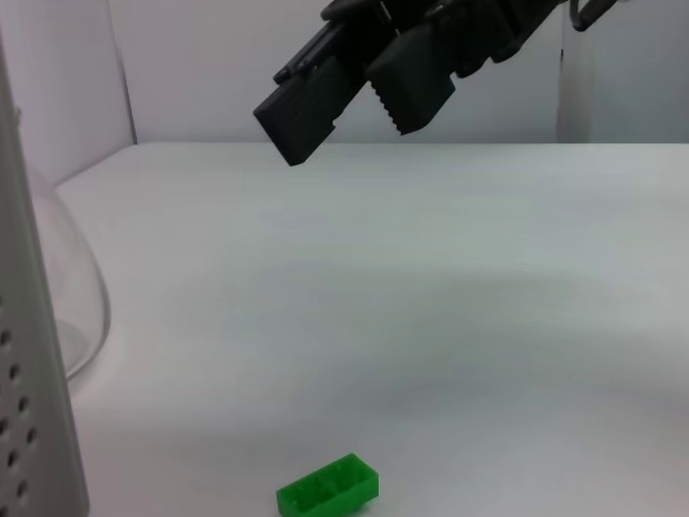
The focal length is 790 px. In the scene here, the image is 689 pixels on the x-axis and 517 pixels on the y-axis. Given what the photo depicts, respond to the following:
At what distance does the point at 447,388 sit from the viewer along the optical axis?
332 mm

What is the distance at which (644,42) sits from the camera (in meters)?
0.665

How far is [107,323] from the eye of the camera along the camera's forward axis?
14.80 inches

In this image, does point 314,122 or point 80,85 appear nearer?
point 314,122

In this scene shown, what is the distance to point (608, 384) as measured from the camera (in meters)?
0.326

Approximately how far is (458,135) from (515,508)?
491 millimetres

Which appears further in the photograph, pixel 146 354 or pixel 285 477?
pixel 146 354

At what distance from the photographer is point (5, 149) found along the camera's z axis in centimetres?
20.4

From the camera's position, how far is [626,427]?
29.9 cm

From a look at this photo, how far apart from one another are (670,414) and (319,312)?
17.6 cm

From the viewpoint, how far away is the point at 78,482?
0.810 ft

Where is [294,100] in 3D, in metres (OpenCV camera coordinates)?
(-0.015, -0.046, 0.231)

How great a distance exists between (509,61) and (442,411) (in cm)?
44.4

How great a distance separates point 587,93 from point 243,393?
47.5 cm

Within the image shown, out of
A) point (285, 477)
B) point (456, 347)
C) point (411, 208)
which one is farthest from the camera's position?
point (411, 208)

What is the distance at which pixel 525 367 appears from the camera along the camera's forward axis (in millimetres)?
342

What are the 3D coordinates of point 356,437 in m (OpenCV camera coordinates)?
(0.005, 0.070, 0.305)

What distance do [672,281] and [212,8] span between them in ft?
1.541

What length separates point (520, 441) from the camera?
0.295 meters

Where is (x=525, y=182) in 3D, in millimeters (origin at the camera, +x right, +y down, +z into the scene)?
(132, -55, 575)

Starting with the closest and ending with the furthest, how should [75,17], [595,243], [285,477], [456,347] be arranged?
1. [285,477]
2. [456,347]
3. [595,243]
4. [75,17]

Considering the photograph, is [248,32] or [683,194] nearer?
[683,194]

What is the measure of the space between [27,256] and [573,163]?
47.7 cm
